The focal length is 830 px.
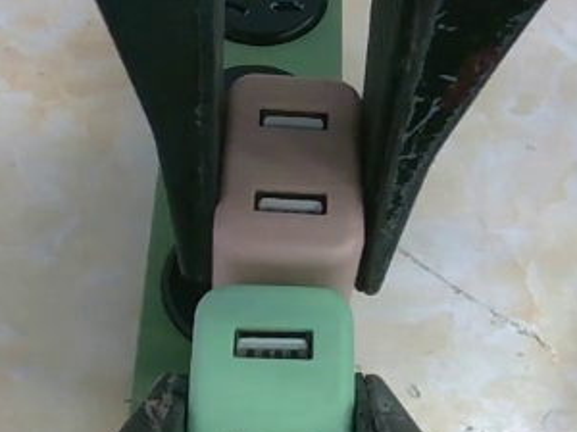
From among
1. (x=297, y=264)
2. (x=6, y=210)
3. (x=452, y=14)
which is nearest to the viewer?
(x=452, y=14)

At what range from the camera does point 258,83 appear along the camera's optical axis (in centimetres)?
15.5

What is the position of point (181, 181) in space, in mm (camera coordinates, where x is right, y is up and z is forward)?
(-18, 5, 136)

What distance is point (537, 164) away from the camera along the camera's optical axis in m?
0.245

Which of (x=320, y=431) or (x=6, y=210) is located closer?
(x=320, y=431)

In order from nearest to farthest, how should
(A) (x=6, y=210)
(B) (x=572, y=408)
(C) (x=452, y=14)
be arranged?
(C) (x=452, y=14)
(B) (x=572, y=408)
(A) (x=6, y=210)

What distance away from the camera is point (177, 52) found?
0.385 feet

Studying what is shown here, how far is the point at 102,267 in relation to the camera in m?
0.222

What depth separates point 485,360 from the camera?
21.1 cm

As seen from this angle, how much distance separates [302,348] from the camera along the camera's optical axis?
0.130 m

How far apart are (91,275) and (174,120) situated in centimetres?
10.4

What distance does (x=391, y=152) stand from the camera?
0.438 ft

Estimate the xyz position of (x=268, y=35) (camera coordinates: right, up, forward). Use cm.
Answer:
(-0.6, 4.8, 22.6)

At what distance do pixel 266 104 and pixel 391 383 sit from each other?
0.288 feet

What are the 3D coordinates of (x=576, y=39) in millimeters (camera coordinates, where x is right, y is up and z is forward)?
(91, 56, 272)

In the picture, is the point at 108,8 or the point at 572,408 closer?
the point at 108,8

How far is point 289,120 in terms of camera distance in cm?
15.3

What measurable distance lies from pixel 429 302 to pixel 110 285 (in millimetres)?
85

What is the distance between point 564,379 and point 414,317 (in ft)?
0.134

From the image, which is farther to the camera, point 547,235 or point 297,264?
point 547,235

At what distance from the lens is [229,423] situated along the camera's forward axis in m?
0.121

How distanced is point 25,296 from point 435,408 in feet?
0.359

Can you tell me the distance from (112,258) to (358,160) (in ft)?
0.321
